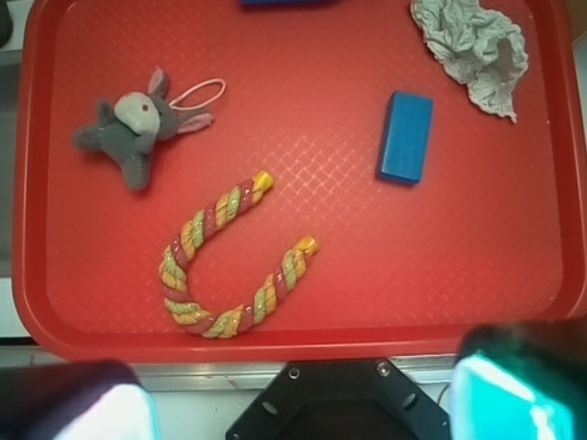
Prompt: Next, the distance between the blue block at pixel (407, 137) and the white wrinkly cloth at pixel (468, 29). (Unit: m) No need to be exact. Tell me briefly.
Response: Close to 0.09 metres.

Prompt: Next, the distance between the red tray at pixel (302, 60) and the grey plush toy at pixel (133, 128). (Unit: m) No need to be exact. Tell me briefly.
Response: Close to 0.13 metres.

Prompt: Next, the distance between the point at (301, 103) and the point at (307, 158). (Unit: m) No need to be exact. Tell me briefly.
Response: Close to 0.04 metres.

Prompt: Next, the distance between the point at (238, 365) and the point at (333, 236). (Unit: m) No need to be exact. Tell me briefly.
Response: Close to 0.11 metres.

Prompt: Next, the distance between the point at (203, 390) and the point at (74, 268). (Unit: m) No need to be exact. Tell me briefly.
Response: Close to 0.12 metres.

